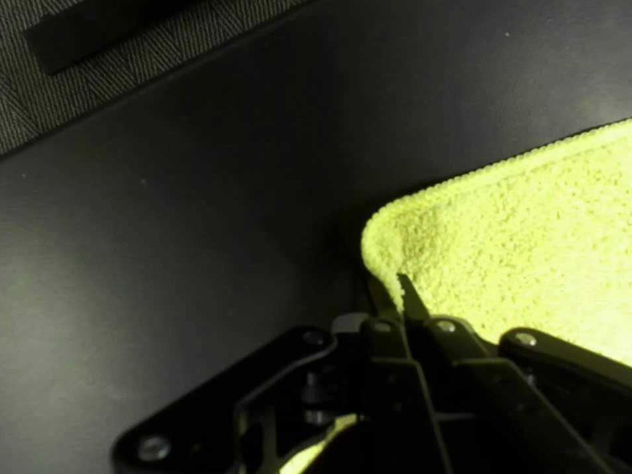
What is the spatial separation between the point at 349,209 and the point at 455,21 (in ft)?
0.223

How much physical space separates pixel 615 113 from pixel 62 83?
867mm

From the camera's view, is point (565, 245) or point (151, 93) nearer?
point (151, 93)

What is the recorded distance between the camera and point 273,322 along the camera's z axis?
0.178m

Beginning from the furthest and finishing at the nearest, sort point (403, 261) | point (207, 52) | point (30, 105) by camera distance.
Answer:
point (30, 105)
point (403, 261)
point (207, 52)

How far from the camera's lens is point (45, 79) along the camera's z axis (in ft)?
2.653

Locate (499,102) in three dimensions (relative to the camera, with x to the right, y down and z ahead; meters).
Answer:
(0.061, -0.045, 0.164)

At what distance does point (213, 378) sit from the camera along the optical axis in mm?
104

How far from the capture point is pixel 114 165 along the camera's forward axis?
154mm

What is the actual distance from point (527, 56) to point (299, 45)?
0.075 m

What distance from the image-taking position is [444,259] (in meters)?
0.173

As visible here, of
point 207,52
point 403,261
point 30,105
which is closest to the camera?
point 207,52

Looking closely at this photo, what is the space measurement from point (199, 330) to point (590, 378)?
4.82 inches

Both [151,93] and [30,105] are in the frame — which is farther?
[30,105]

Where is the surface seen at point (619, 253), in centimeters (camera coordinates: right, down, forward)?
(11.0, 0.6, 18.0)

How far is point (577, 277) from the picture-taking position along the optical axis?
7.10 inches

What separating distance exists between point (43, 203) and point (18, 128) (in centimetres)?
82.5

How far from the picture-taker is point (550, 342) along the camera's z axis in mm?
122

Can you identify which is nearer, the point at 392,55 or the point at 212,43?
the point at 392,55

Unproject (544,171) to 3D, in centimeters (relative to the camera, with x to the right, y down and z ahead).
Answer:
(7.7, -2.2, 16.7)

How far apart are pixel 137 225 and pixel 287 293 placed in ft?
0.187

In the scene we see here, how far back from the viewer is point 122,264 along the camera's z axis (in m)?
0.164

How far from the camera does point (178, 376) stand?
179 millimetres
